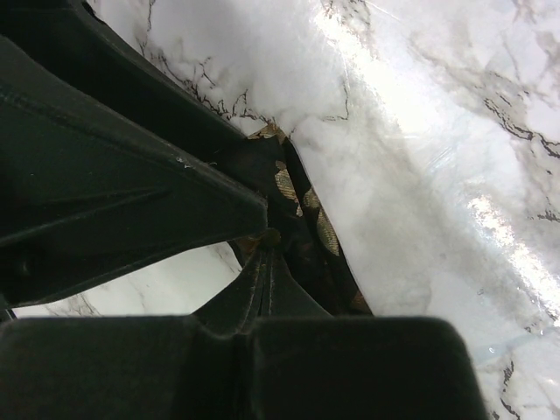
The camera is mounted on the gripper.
From where this photo was taken, how far away is the point at (355, 141)? (Unit: cm) Answer in JSON.
Answer: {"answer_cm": 14.2}
What's the depth of the point at (381, 234) in this frame? (Unit: cm) Answer in JSON.
Answer: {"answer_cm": 14.4}
how far the point at (113, 281) from the point at (355, 141)
(Unit: cm) Answer in JSON.
Answer: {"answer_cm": 15.6}
Tell me if the point at (345, 282) is beyond 34 cm from the camera. Answer in JSON.
Answer: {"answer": false}
Is it the case that the point at (44, 170) is closer to the camera than the point at (113, 281)? Answer in JSON.
Answer: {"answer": true}
Estimate the distance between the camera and the point at (500, 275). (Unit: cm) Answer in JSON.
Answer: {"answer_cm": 13.2}
Guess how far the point at (83, 45) is from the lens. (Unit: cm) Answer in JSON.
Answer: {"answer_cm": 11.3}
